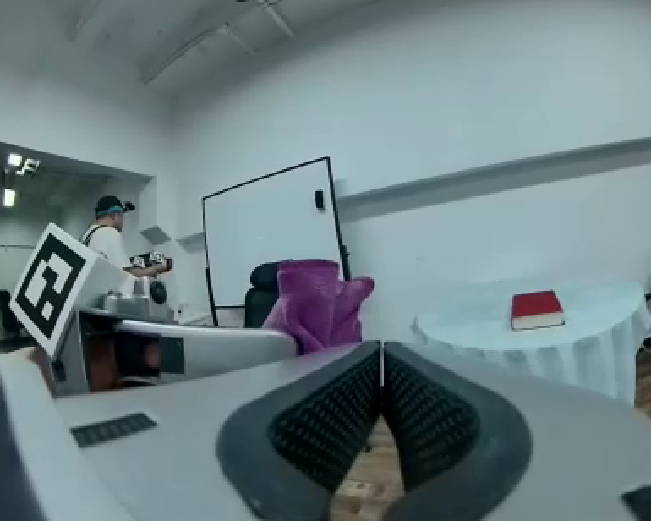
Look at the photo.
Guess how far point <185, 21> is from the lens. It's roughly 155.4 cm from the lens.
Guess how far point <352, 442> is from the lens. It's roughly 9.6 cm from the lens.
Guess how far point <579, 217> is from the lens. It's roughly 106.0 cm from the lens.
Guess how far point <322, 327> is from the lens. It's roughly 16.0 cm from the lens.
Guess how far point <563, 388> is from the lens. It's roughly 6.2 cm from the lens.
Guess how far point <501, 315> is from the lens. It's roughly 84.2 cm from the lens.
